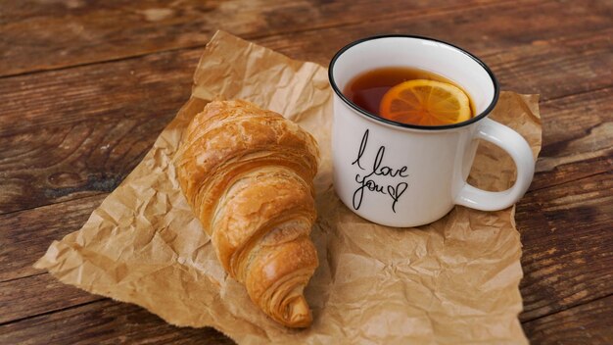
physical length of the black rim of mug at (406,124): 8.7 cm
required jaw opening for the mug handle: 3.5 cm
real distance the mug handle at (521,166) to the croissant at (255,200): 13.6 cm
